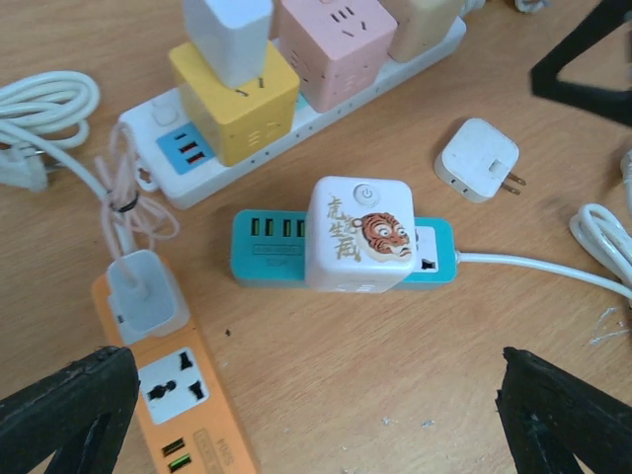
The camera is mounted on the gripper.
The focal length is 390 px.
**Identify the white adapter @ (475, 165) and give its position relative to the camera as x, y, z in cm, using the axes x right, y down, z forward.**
(13.5, -5.7, 32.0)

